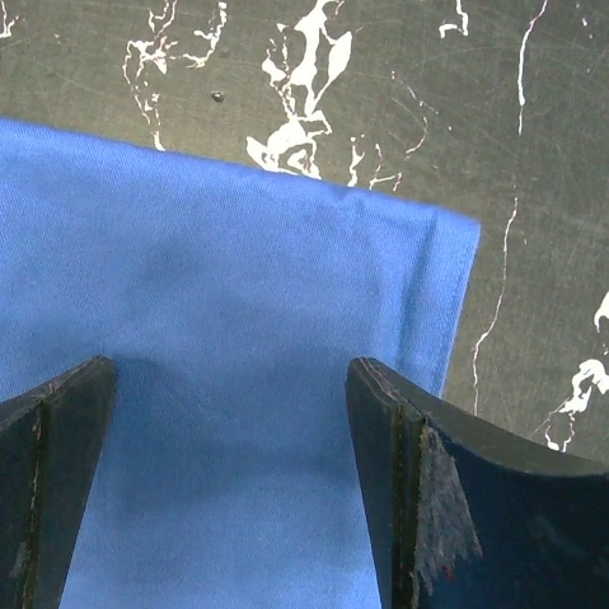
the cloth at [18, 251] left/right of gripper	Left.
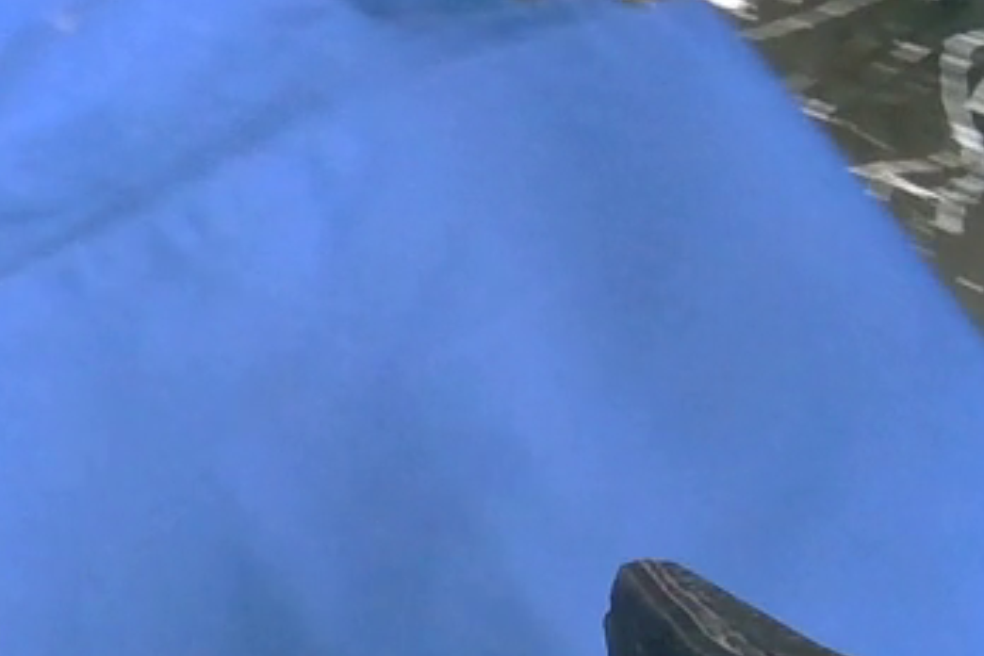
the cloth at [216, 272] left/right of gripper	Left.
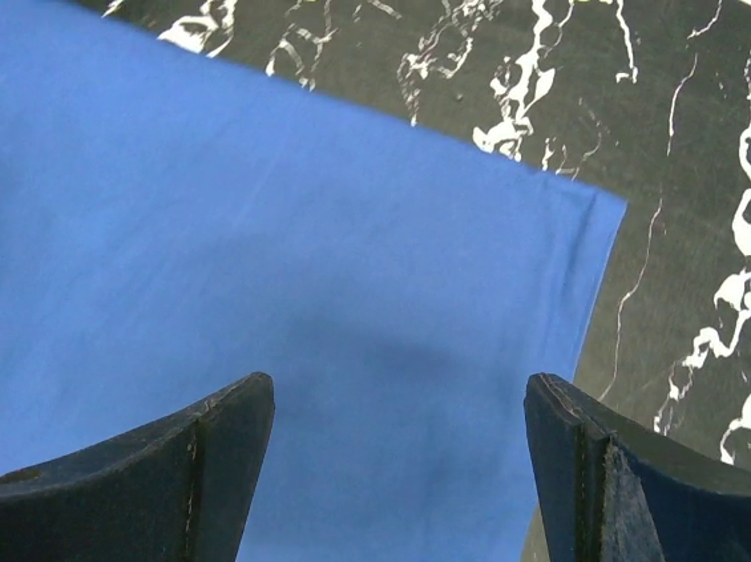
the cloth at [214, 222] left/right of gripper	Left.
